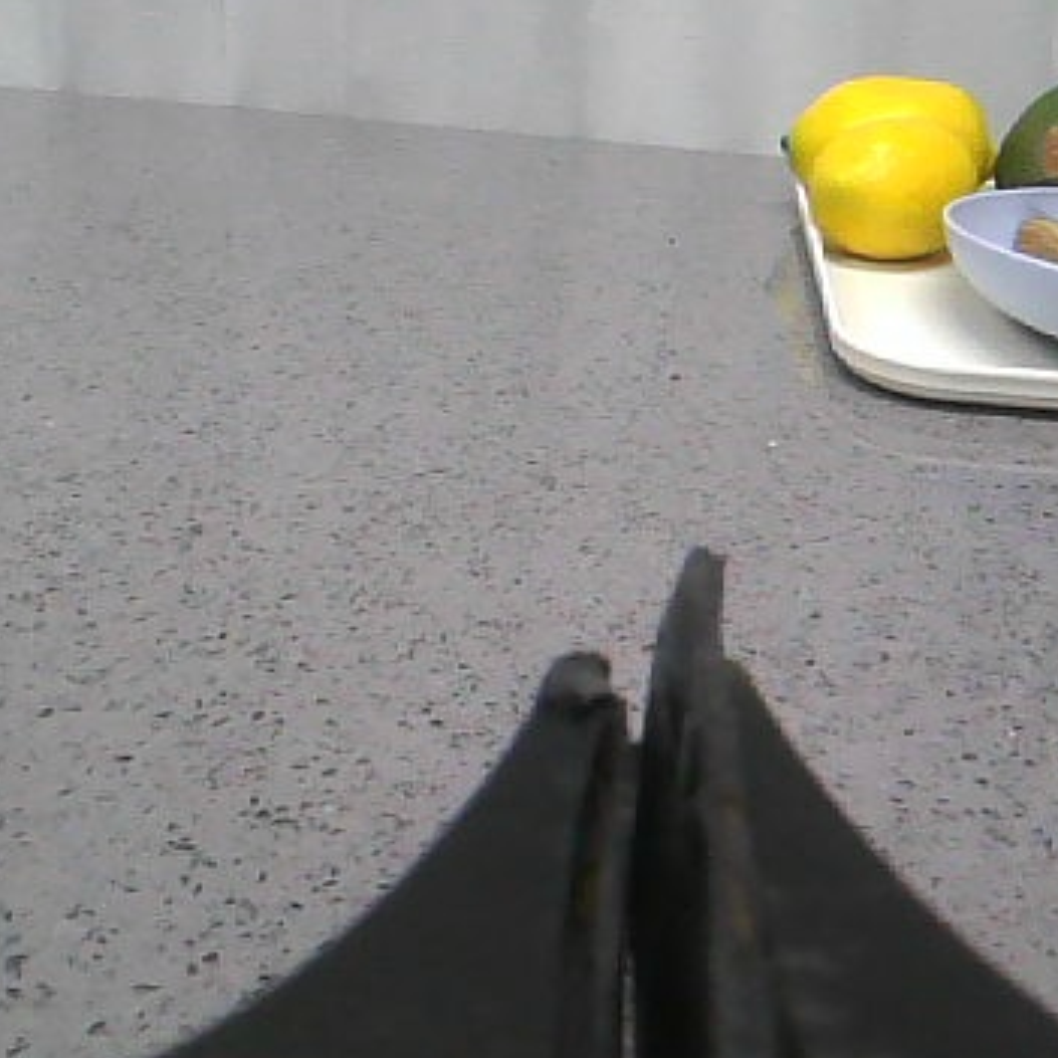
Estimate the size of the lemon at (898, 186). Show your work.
True size: about 6.6 cm
Edge pixels: (809, 186), (975, 186)
Size in pixels = 975 - 809 = 166 px
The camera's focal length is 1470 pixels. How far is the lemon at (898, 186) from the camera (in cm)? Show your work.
Distance from the camera = focal length * true size / size in pixels = 1470 * 6.6 / 166 = 58.4 cm
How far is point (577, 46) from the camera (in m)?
0.759
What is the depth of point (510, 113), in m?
0.772
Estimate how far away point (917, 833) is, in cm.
25.8
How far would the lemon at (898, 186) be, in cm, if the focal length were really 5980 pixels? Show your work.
Distance from the camera = focal length * true size / size in pixels = 5980 * 6.6 / 166 = 237.8 cm
